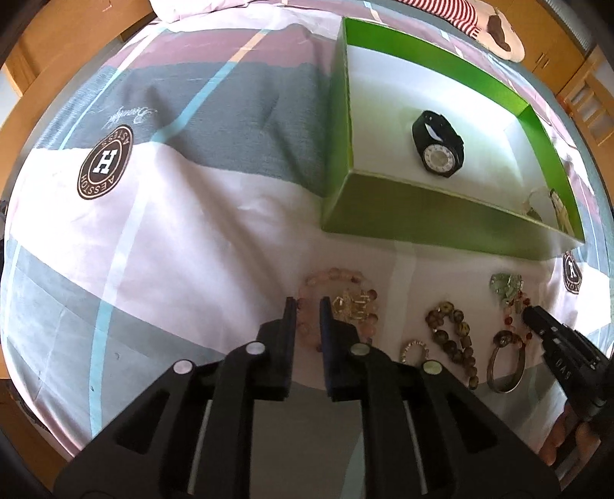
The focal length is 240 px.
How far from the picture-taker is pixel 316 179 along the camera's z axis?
168 millimetres

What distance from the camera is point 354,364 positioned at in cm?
7.3

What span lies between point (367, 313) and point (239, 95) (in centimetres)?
22.2

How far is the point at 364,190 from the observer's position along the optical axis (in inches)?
4.06

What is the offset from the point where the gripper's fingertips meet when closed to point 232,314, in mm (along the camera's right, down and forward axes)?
(-46, 8, 5)

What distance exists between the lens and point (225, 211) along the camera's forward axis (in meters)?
0.15

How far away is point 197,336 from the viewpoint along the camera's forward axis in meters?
0.13

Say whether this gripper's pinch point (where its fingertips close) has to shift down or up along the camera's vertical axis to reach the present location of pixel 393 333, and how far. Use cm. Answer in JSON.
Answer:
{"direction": "down", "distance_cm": 2.5}

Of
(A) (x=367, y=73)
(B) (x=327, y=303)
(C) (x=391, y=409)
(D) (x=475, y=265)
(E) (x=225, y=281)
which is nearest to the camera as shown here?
(C) (x=391, y=409)

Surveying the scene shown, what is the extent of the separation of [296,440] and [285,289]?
0.10m

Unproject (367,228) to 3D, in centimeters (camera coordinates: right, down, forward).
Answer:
(3.8, -1.0, 14.6)

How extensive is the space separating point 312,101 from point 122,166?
18.6 centimetres

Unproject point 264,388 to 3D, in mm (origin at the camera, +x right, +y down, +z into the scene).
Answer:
(-14, 47, 65)

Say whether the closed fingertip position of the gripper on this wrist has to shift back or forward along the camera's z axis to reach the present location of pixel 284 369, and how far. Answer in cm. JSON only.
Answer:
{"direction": "back", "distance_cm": 5.8}

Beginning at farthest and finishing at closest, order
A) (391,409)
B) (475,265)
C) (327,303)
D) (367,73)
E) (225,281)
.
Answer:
1. (367,73)
2. (475,265)
3. (225,281)
4. (327,303)
5. (391,409)

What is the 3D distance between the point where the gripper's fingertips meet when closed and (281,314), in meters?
0.02

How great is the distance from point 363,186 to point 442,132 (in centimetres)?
17.4

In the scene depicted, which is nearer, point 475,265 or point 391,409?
point 391,409

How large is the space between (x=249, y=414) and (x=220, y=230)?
0.12 m

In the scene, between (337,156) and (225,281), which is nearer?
(337,156)

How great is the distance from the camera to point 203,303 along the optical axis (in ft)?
0.45

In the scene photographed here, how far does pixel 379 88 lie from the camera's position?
21.2 centimetres

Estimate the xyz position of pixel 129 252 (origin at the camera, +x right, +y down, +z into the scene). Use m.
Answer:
(-0.131, 0.006, 0.139)

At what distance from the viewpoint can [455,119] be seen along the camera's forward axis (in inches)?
8.52

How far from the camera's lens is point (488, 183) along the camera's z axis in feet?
0.63

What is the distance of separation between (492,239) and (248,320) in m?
0.18

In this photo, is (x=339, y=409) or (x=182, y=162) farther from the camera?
(x=182, y=162)
